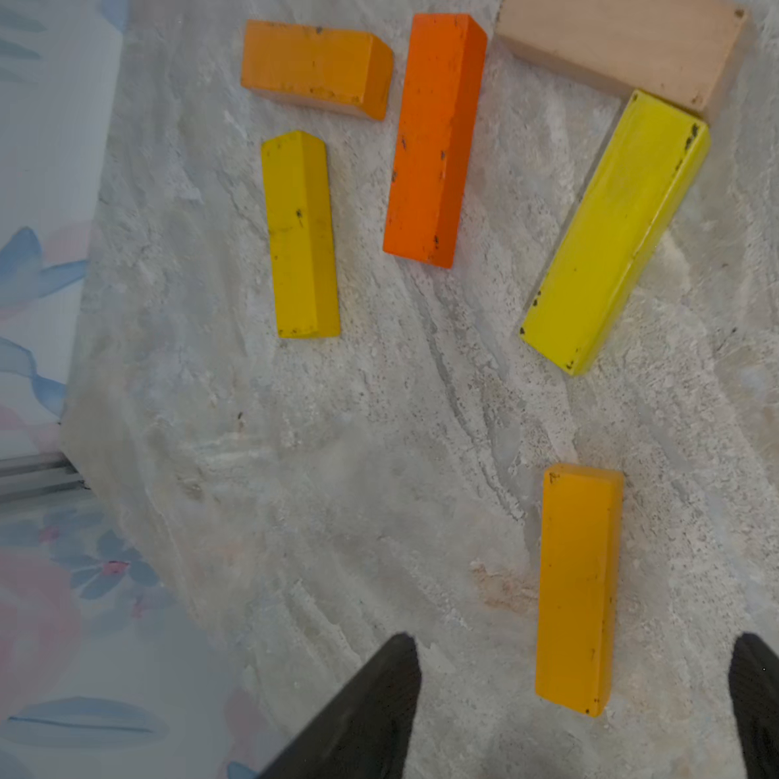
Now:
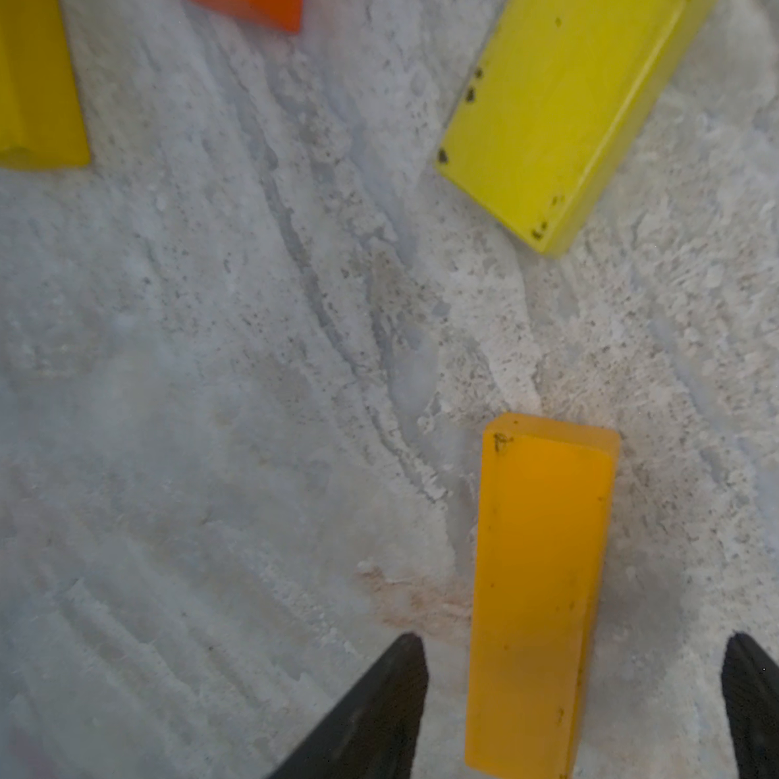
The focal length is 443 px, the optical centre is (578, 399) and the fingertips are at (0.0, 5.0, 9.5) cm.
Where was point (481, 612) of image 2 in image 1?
[543, 594]
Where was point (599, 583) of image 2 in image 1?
[617, 571]
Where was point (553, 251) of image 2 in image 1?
[579, 372]
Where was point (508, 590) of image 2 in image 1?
[559, 578]
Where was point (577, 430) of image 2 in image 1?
[599, 471]
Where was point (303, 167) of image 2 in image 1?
[450, 331]
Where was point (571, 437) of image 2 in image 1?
[595, 475]
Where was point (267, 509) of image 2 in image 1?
[418, 528]
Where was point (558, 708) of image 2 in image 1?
[590, 649]
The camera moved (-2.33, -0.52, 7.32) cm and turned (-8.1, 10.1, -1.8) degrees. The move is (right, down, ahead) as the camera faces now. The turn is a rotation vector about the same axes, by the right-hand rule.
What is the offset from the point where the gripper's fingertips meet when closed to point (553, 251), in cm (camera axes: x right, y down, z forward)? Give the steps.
Same point in image 1: (579, 372)
Lens distortion: small, but non-square pixels can throw off triangulation
Depth by eye ≈ 9.0 cm
Right of the camera ≈ -0.5 cm
Down from the camera ≈ -2.8 cm
From the fingertips = (right, down, depth) - fingertips = (-0.5, -2.8, 9.0) - (0.0, 5.0, 9.5) = (-0.5, -7.8, -0.5) cm
Between the fingers? no
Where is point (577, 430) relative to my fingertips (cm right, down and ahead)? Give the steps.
Same point in image 1: (599, 471)
Lens distortion: small
Corrected for the turn = (599, 471) rotated by (8.1, -10.1, 1.8) degrees = (519, 407)
Shift in x = 519 - 577 = -58 px
Pixels from centre = 519 - 578 = -59 px
Depth = (focal length × move right - pixels from centre × move ahead) / shift = (443 × (-2.33) - (-59) × 7.32) / (-58) = (-1032.19 - (-431.88)) / (-58) = -600.31 / (-58) = 10.4 cm
Right of the camera = (x - centre x) × depth / focal length = (577 - 578) × 10.4 / 443 = 0.0 cm
Down from the camera = (y - centre y) × depth / focal length = (430 - 399) × 10.4 / 443 = 0.7 cm
From the fingertips = (right, down, depth) - fingertips = (0.0, 0.7, 10.4) - (0.0, 5.0, 9.5) = (0.0, -4.3, 0.9) cm
Between the fingers? no
